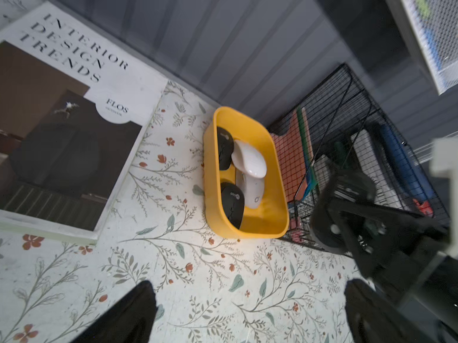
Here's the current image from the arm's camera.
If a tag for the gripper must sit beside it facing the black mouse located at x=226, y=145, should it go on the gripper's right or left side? left
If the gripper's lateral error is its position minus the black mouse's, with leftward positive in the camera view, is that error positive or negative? negative
